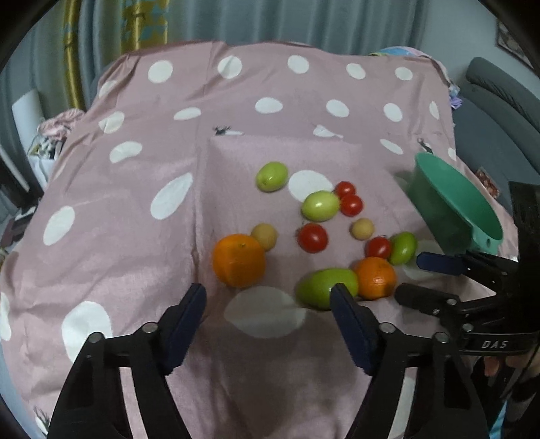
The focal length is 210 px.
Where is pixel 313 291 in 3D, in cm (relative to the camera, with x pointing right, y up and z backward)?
(3.7, -5.0, -16.5)

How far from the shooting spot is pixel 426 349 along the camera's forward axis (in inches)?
2.12

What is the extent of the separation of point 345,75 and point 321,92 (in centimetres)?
12.4

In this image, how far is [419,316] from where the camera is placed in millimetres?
152

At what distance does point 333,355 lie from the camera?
0.124 m

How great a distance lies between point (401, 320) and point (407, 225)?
134 mm

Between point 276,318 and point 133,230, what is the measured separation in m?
0.186

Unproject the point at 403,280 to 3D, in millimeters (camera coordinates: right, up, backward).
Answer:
(152, -56, -194)

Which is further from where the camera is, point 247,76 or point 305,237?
point 247,76

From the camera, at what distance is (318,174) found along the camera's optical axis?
30.4 centimetres

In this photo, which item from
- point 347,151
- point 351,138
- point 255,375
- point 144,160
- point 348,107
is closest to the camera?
point 255,375

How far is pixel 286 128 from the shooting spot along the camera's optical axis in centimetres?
39.9

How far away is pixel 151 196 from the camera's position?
23.9cm

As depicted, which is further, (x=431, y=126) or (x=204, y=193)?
(x=431, y=126)

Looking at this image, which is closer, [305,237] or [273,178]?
[305,237]

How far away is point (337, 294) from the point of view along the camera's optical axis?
100 mm

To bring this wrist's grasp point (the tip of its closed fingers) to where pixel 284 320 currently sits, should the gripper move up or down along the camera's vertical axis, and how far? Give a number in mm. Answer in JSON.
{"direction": "down", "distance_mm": 30}

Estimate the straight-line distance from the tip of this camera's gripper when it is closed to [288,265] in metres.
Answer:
0.076

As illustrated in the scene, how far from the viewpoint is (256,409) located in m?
0.103

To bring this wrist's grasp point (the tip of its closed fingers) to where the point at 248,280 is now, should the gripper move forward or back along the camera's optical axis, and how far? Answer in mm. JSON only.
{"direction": "forward", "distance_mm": 36}

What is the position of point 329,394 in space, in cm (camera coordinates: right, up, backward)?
(4.3, -11.7, -10.9)

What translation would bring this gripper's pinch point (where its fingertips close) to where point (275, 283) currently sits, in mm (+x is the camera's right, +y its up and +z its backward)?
(7, -15, -59)

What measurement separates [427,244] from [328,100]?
0.487 meters

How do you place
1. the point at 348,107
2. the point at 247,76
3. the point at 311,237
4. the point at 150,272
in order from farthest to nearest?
the point at 348,107 → the point at 247,76 → the point at 311,237 → the point at 150,272

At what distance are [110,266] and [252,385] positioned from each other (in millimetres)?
179

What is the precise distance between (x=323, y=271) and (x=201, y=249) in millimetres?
108

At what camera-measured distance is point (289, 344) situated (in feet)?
0.424
